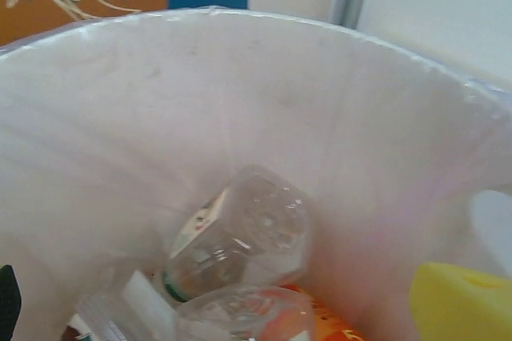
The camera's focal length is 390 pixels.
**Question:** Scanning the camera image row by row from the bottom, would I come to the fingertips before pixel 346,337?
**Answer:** No.

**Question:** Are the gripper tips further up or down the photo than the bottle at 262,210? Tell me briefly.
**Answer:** In the photo, the gripper tips appear further down.

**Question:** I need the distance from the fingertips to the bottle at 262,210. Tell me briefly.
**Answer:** That's about 13.2 cm.

